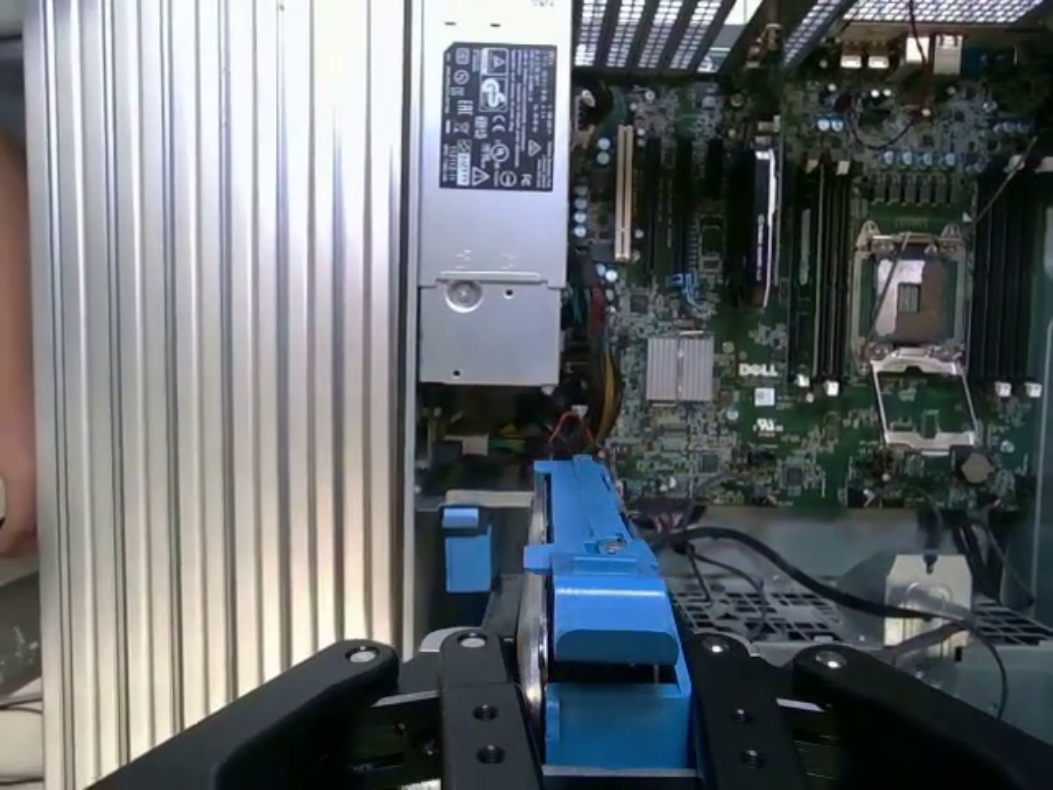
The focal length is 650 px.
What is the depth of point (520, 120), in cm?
29.1
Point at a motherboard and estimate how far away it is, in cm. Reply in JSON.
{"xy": [816, 267], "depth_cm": 43.8}
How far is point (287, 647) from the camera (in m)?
0.477
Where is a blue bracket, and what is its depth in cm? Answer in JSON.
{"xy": [466, 525], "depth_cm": 30.6}
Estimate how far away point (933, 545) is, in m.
0.466
